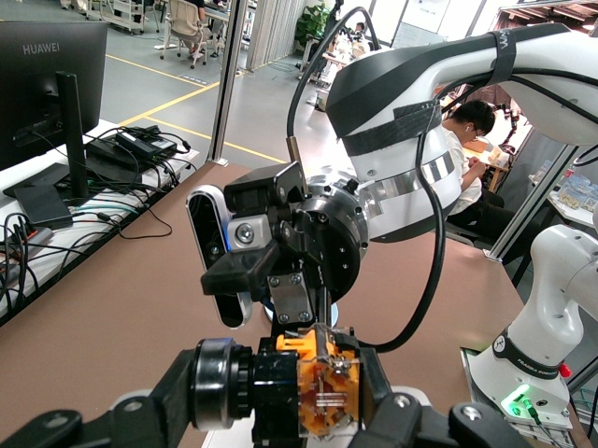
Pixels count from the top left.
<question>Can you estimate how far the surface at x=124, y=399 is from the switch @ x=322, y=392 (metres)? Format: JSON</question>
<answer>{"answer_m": 0.068}</answer>
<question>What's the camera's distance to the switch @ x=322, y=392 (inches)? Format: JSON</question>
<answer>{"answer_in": 5.3}</answer>
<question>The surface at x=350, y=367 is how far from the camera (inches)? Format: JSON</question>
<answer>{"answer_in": 5.3}</answer>
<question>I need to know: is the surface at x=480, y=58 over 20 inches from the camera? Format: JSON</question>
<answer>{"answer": false}</answer>
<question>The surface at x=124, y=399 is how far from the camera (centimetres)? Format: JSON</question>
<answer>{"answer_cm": 11.3}</answer>
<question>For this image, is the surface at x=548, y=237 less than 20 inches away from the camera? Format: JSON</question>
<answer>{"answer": false}</answer>
